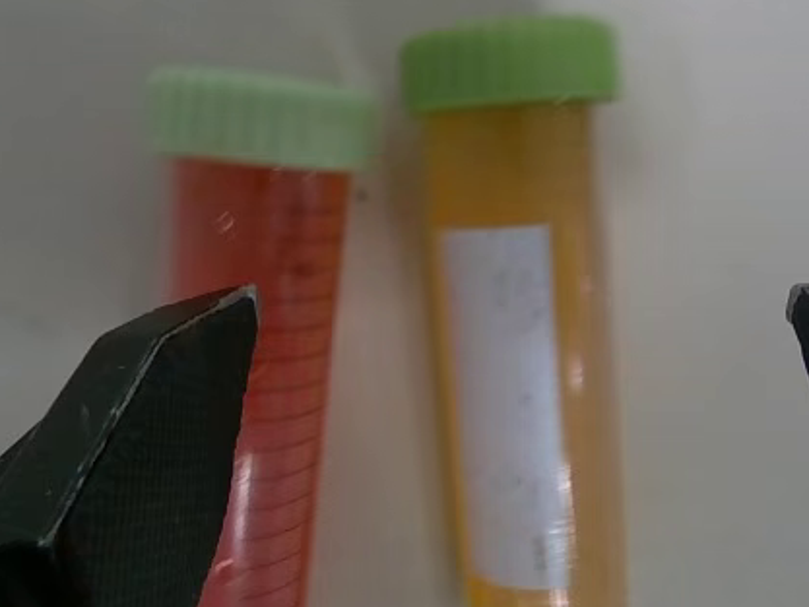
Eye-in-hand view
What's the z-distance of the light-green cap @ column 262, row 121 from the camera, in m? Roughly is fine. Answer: Its depth is about 0.11 metres.
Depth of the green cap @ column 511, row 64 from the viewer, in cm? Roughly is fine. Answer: I'd estimate 12 centimetres.
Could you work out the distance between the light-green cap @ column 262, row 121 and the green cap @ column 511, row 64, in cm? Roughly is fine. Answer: It's about 4 centimetres.
